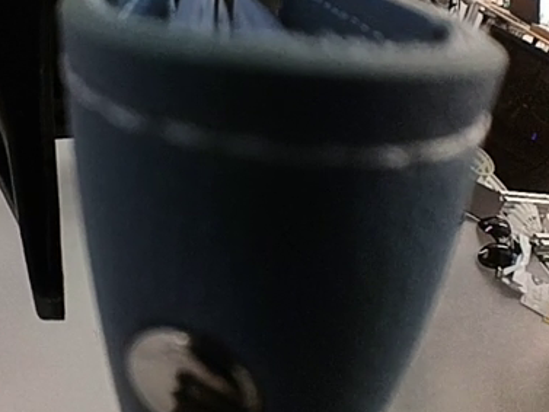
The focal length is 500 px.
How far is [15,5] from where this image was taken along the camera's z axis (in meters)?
0.097

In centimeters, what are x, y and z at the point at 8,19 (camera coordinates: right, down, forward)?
(-6.0, -4.2, 9.6)

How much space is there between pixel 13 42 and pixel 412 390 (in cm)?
51.0

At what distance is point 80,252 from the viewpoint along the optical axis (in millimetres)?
523

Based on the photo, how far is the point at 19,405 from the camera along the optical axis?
36.6 centimetres

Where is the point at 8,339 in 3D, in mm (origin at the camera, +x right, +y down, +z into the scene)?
(-245, 131, 409)

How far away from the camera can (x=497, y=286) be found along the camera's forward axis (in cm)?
68.0

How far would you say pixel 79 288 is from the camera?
0.486m

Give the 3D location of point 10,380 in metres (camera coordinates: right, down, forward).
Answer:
(-0.227, 0.161, 0.380)

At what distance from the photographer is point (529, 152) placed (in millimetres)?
1807

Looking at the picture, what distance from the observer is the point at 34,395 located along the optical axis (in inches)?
14.92

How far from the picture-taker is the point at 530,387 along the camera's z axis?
53.9 centimetres

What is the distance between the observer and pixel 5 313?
0.430 metres
